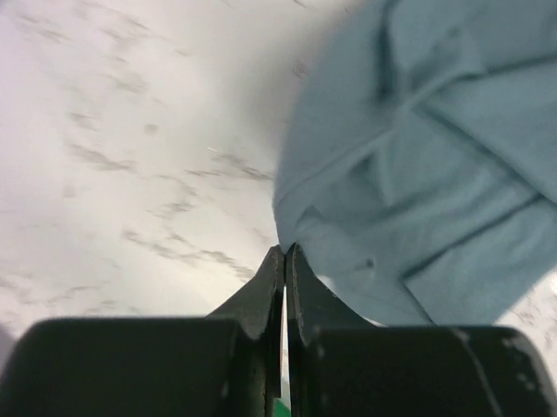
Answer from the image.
- I'd like to know the distance between the spot at (x=370, y=13) and the spot at (x=443, y=66). Use metres.
= 0.076
- the depth at the spot at (x=443, y=66), in metres?
= 0.299
- How far does the spot at (x=62, y=121) lie from the point of view of this shot, in metres?
= 0.353
